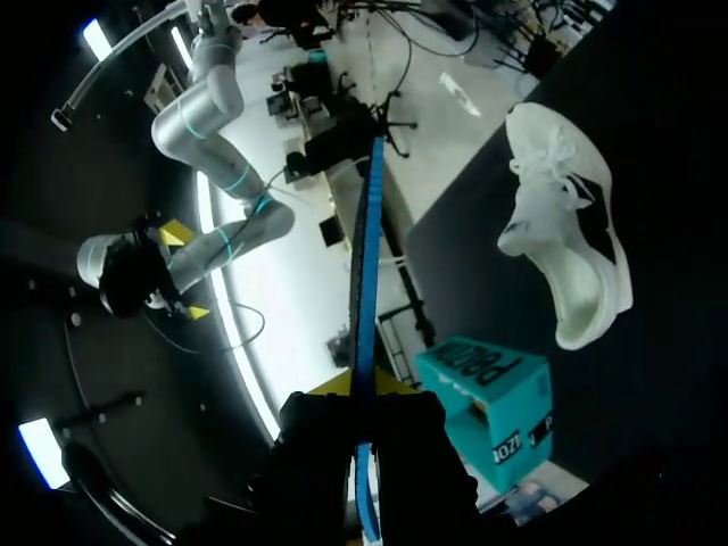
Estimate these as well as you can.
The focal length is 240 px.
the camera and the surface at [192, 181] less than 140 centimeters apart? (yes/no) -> No.
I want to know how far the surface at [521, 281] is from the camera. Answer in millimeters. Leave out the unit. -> 371
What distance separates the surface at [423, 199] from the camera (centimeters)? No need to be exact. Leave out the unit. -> 216
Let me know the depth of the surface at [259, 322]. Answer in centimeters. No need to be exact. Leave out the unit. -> 300
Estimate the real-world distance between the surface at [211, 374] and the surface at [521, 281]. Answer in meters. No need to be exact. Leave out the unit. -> 3.43
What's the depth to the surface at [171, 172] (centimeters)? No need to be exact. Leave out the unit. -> 263
